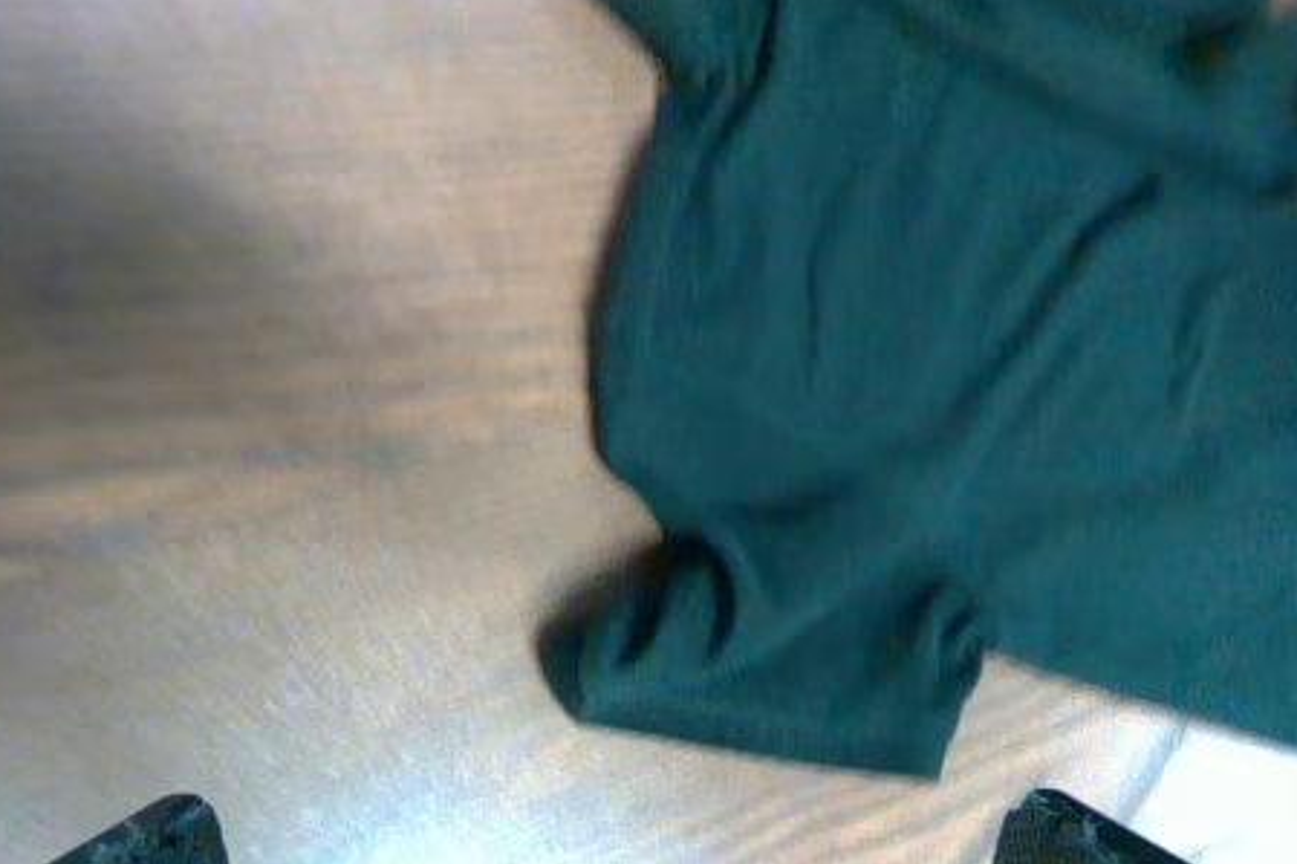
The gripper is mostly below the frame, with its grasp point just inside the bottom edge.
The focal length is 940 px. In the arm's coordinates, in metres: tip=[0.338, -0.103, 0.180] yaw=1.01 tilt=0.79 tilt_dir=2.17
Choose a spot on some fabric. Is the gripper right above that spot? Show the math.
Fabric: at (1061, 348)
Spot straight below the gripper: (358, 784)
Error right in the image ≈ 0.277 m
Error up in the image ≈ 0.180 m
Image right, in the arm's axes = (cos(yaw), sin(yaw)) = (cos(1.01), sin(1.01)) = (0.532, 0.847)
Image up, in the arm's axes = (-sin(yaw), cos(yaw)) = (-0.847, 0.532)
Move = error right * image right + error up * image up = 0.277 * (0.532, 0.847) + 0.180 * (-0.847, 0.532) = (-0.005, 0.330) m
Target = tip + move = (0.338, -0.103) + (-0.005, 0.330) = (0.333, 0.227) m
Distance to move = sqrt((-0.005)^2 + 0.330^2) = 0.330 m
Lined up (within 0.02 m)? 0.330 >= 0.02, so no
